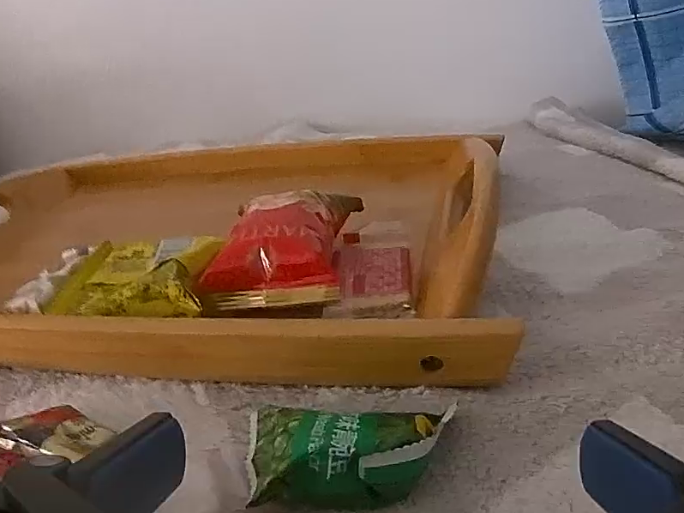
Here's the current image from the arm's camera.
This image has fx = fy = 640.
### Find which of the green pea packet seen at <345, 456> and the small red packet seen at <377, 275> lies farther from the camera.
Out of the green pea packet seen at <345, 456> and the small red packet seen at <377, 275>, the one further from the camera is the small red packet.

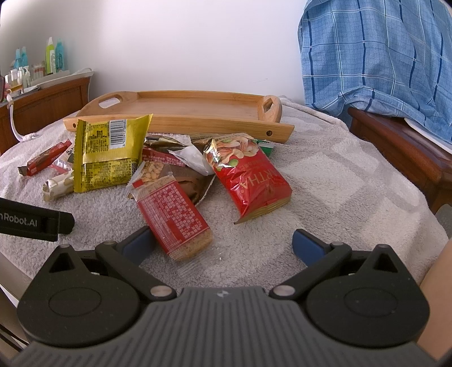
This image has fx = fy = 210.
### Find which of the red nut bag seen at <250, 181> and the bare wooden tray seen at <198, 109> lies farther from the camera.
Out of the red nut bag seen at <250, 181> and the bare wooden tray seen at <198, 109>, the one further from the camera is the bare wooden tray.

